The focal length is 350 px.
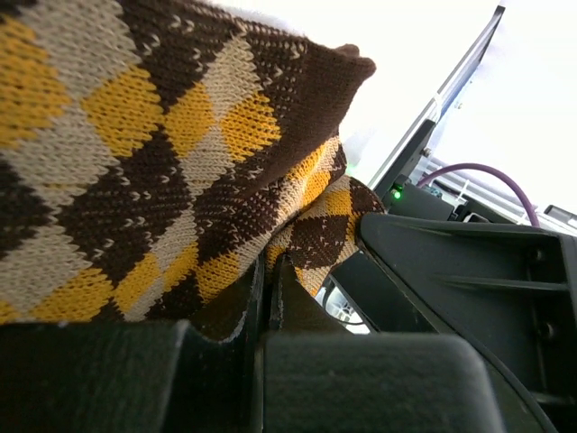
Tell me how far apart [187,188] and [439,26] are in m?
0.216

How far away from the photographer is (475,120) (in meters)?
0.566

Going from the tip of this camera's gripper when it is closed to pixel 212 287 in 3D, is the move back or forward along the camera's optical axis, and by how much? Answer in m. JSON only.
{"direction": "back", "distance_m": 0.034}

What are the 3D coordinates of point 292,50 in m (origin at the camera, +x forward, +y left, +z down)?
(0.078, -0.001, -0.037)

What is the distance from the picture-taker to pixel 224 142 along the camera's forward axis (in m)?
0.083

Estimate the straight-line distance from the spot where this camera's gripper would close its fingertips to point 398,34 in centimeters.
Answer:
12.0

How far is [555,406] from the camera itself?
0.119 meters

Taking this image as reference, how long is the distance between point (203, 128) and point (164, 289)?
0.050 meters

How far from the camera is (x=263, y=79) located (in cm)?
7.8

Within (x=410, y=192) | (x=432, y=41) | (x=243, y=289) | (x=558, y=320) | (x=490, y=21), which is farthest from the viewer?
(x=490, y=21)

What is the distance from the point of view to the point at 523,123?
1.694 feet

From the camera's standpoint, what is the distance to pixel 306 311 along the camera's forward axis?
8.6cm

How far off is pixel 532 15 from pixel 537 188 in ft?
0.945

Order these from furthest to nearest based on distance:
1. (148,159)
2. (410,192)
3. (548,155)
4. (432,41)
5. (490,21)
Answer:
(548,155)
(490,21)
(410,192)
(432,41)
(148,159)

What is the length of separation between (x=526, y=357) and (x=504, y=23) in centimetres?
46.1

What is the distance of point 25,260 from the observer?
0.062 metres

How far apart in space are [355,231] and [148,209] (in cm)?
9.7

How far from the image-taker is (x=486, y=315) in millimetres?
137

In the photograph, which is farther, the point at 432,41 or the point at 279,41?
the point at 432,41

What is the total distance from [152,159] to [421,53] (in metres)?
0.205

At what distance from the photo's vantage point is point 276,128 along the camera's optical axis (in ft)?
0.297

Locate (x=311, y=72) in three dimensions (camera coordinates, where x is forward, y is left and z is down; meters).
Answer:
(0.086, -0.006, -0.036)

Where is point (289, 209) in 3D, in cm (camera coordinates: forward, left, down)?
(11.9, -0.1, -0.3)

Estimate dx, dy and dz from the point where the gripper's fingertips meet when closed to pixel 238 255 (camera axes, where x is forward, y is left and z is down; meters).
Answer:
(-0.036, 0.010, -0.006)

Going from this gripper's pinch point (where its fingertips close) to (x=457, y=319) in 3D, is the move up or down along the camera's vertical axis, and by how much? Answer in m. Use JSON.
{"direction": "down", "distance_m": 0.021}

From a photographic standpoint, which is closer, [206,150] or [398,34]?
[206,150]

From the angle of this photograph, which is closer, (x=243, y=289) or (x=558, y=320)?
(x=243, y=289)
